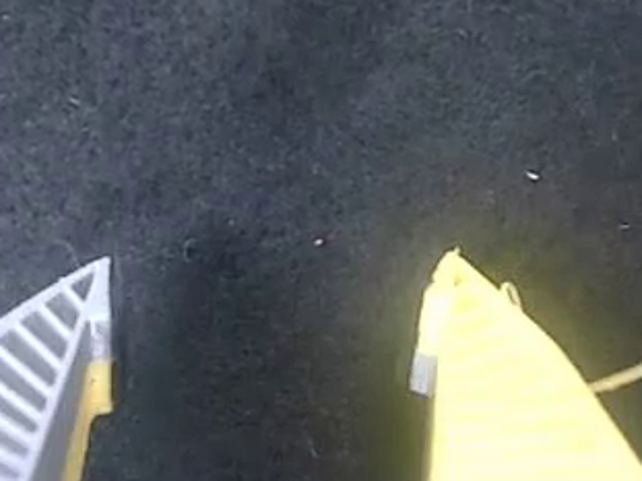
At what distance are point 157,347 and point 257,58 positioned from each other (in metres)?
0.046

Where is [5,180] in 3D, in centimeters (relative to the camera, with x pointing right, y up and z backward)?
(-4.7, 0.9, -13.6)

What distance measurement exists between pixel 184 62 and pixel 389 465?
0.223 ft

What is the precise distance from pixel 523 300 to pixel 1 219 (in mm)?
80

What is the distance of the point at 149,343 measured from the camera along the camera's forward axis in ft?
0.462

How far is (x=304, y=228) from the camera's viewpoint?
143 mm

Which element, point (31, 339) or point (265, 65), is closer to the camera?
point (31, 339)

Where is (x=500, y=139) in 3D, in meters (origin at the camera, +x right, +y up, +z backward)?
(0.027, 0.015, -0.145)

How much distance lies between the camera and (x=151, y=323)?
0.461 feet

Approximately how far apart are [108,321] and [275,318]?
38 millimetres

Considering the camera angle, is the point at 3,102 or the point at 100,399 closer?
the point at 100,399

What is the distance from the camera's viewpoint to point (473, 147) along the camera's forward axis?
0.145 meters

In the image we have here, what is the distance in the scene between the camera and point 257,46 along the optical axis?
0.139m

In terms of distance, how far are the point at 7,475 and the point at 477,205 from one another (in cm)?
8.4

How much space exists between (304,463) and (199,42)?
0.065m

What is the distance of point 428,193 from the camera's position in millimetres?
145

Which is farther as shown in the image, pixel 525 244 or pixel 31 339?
pixel 525 244

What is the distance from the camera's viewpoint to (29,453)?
0.289 ft

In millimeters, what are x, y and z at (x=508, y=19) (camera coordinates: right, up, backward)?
(28, 34, -144)

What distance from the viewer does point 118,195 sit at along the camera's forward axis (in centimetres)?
13.8

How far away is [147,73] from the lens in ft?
0.450
